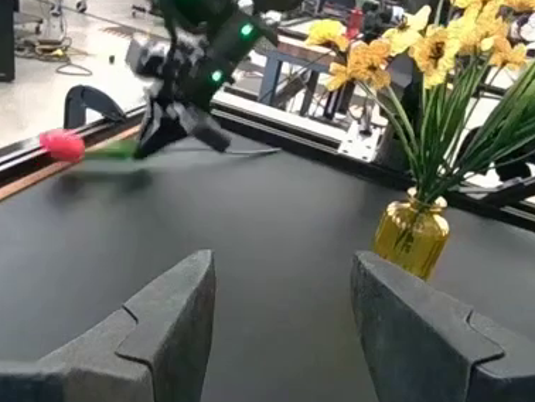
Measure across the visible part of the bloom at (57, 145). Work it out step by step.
Actual size: about 4.8 cm
Edges: (40, 145), (84, 145)
Apparent size = 84 - 40 = 44 px
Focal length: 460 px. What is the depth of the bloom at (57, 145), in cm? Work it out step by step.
Distance = focal length * actual size / apparent size = 460 * 4.8 / 44 = 50.2 cm
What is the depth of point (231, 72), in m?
0.508
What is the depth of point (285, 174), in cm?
62.4
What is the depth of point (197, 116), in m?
0.465
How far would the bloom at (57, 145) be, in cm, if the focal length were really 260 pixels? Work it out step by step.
Distance = focal length * actual size / apparent size = 260 * 4.8 / 44 = 28.4 cm
